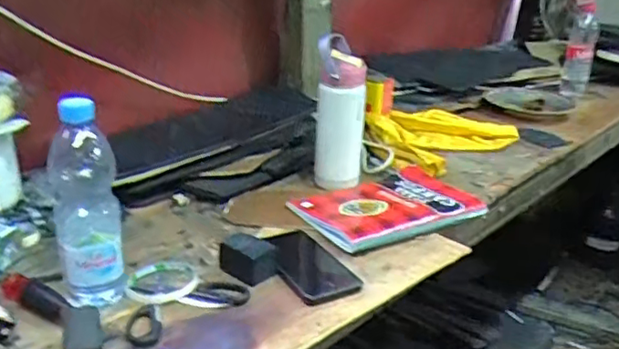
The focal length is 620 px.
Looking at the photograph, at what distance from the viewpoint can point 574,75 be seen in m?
1.488

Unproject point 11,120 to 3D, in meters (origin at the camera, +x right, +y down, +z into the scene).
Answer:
(-0.407, -0.074, 0.841)

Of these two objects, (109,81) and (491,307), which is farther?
(491,307)

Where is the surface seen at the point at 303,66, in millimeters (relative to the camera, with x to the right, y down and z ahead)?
(-12, -220, 1250)

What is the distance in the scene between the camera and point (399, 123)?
1164 mm

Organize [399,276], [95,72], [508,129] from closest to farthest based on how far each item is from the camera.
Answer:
1. [399,276]
2. [95,72]
3. [508,129]

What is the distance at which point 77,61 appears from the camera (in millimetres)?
1027

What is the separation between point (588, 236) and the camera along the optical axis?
6.665ft

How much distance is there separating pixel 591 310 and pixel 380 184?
1.296m

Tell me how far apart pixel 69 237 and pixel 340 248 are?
1.105ft

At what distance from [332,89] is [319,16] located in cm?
36.5

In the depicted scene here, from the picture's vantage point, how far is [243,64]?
51.00 inches

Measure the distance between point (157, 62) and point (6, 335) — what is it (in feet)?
2.642

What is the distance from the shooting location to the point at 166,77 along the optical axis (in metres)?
1.343

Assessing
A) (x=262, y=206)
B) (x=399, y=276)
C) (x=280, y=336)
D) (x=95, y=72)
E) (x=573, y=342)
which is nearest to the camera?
(x=280, y=336)

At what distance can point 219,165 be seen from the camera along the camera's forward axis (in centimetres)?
96.5

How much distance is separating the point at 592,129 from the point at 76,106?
1085 millimetres

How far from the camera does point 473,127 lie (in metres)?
1.192

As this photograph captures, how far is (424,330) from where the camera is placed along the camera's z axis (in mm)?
1712

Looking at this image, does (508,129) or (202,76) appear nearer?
(508,129)

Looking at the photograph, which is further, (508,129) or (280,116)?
(508,129)

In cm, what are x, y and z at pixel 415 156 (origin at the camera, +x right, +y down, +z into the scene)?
(18.1, -3.0, 104.5)

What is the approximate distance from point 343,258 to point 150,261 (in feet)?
0.819
